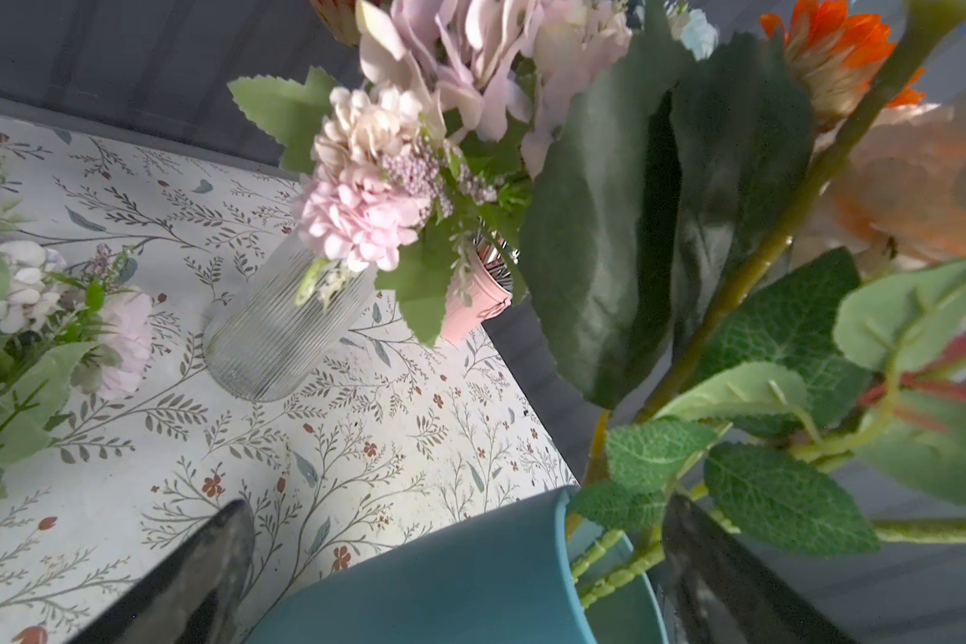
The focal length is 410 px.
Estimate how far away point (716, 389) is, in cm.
11.0
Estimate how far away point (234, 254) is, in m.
0.396
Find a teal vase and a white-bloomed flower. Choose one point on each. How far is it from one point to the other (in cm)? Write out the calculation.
Teal vase: pixel (474, 589), depth ~ 15.4 cm
White-bloomed flower: pixel (19, 313), depth ~ 18.8 cm
Gap across the image ~ 22.7 cm
Depth gap = 18.8 - 15.4 = 3.4 cm
Straight-line distance = sqrt(gap across the image**2 + depth gap**2) = sqrt(22.7**2 + 3.4**2) = 23.0 cm
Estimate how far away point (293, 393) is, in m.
0.356
